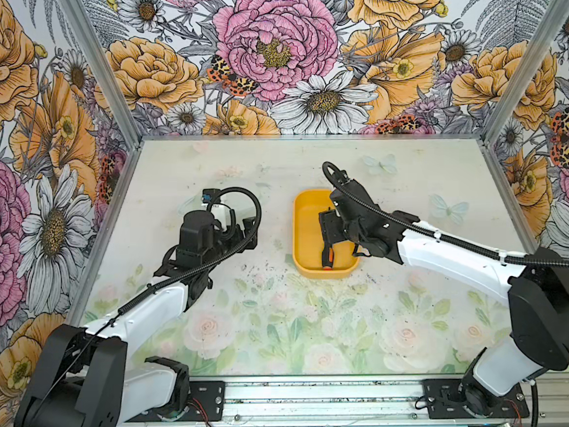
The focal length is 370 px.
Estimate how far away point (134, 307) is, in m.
0.525
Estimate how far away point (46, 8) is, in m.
0.843
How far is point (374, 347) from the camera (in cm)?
82.5
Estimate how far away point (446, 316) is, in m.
0.868
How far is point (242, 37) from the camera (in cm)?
100.9
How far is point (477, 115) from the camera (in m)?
1.226
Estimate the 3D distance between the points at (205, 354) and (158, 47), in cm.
79.3
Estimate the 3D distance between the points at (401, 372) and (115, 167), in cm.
98.4
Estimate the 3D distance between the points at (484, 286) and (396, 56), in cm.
72.5
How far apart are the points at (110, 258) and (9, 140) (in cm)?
40.4
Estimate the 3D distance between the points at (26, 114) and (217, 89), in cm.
49.9
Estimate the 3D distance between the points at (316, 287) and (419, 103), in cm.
66.3
